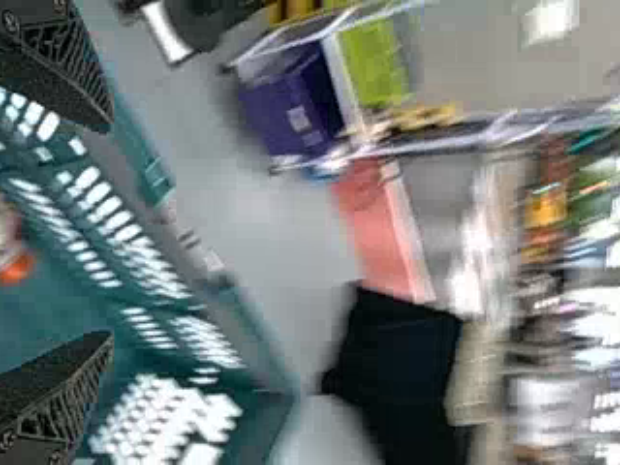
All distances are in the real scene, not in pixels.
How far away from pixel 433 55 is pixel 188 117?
1081mm

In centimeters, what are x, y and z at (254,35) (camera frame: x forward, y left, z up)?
(203.2, 27.4, 96.5)

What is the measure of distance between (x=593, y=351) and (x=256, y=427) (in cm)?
551.8

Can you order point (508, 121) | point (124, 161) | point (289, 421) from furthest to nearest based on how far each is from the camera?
point (508, 121), point (289, 421), point (124, 161)

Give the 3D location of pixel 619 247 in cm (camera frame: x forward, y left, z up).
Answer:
(488.7, -340.1, -16.0)

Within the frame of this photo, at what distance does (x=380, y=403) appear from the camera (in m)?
2.200

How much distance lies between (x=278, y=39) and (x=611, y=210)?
495.0 cm

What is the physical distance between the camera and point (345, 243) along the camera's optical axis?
9.135 feet

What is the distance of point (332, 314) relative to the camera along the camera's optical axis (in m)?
2.639

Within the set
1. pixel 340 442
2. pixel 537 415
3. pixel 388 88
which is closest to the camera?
pixel 388 88

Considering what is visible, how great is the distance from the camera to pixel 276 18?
6.673 feet

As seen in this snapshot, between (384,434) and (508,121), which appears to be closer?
(508,121)

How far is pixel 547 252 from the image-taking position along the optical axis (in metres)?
5.535

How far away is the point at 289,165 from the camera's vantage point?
6.786 ft

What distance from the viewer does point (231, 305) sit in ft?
1.115

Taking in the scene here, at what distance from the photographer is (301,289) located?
2.349 metres

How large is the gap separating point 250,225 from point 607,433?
4.812 m

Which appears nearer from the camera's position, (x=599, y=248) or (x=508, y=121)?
(x=508, y=121)

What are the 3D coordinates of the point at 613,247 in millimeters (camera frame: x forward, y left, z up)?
(4946, -3381, -162)

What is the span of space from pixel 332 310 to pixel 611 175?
4434 mm

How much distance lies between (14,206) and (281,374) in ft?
1.024

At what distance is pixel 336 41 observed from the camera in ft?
5.418

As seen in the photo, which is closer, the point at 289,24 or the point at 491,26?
the point at 491,26
